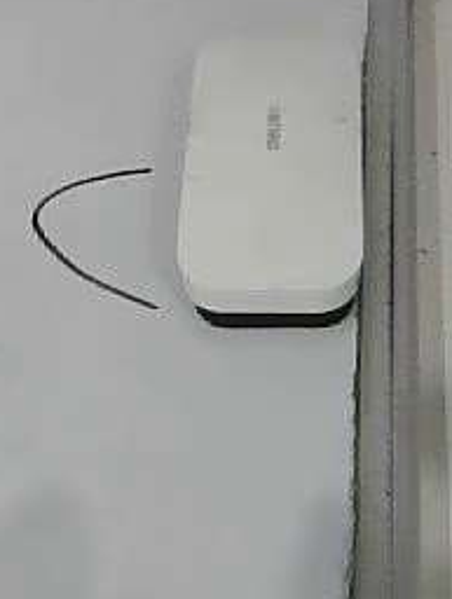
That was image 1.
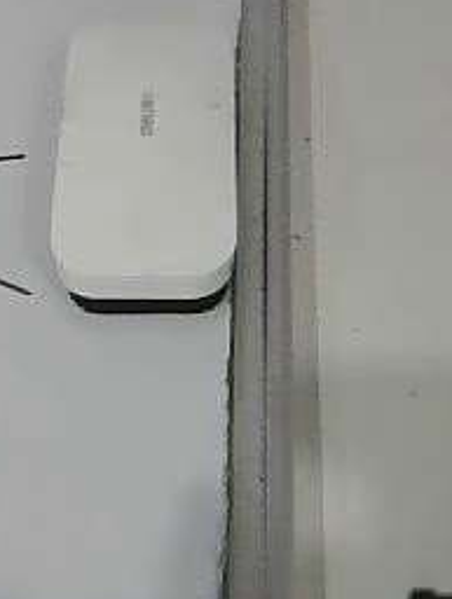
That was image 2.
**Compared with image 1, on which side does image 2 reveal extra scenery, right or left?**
Right

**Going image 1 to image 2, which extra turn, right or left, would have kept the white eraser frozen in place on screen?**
Left

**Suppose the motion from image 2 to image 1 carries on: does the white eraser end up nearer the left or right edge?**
Right

